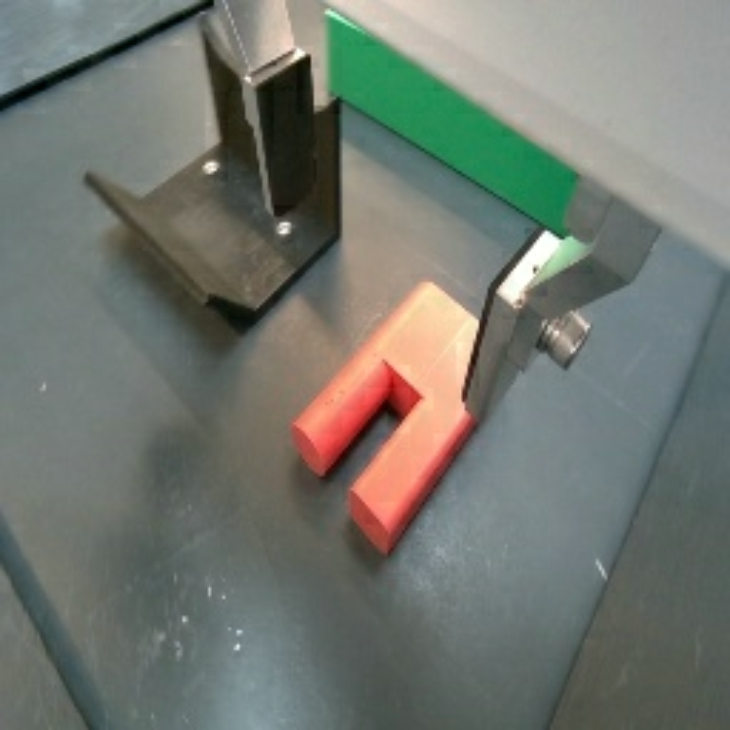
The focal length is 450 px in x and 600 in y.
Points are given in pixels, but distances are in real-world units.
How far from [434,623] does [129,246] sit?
10.10 inches

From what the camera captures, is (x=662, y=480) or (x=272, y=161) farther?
(x=662, y=480)

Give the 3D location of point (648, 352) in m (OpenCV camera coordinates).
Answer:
(0.173, -0.006, 0.262)

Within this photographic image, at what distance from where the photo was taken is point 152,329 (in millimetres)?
264

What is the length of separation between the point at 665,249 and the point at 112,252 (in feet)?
1.23

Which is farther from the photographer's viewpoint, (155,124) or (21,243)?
(155,124)

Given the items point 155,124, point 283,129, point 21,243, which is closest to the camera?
point 283,129

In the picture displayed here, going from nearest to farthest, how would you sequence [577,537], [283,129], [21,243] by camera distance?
[283,129]
[577,537]
[21,243]

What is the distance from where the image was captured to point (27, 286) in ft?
0.91

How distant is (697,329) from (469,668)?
0.21 meters

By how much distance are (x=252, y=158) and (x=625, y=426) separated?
0.27 metres

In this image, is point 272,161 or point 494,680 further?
point 494,680

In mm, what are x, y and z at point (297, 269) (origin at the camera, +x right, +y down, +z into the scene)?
(-37, -45, 279)

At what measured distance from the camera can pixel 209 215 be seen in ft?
0.98

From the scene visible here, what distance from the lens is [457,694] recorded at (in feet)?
0.59

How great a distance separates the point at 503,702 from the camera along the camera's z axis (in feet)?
0.58

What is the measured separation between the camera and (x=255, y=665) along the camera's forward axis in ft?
0.60

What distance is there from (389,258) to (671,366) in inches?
6.88

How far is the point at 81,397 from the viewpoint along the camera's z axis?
24.0 centimetres

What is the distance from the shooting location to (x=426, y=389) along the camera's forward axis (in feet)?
0.71

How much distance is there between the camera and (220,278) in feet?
0.88

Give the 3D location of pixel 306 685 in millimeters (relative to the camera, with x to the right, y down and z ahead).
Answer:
(-20, 98, 179)

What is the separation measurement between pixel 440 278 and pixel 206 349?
148 millimetres
